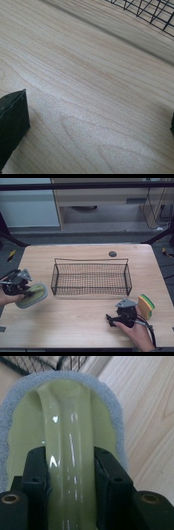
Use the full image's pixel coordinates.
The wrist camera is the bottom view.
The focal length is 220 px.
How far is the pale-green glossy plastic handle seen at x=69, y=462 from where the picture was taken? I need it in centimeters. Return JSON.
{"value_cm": 8.9}
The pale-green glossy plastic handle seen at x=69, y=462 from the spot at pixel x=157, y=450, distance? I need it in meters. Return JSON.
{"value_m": 0.181}
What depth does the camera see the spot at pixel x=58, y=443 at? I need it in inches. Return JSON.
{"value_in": 3.6}
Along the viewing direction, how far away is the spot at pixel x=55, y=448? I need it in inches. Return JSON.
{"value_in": 3.6}
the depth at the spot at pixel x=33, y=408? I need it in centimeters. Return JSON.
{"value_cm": 11.2}
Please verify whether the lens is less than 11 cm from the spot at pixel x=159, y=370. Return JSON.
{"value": false}
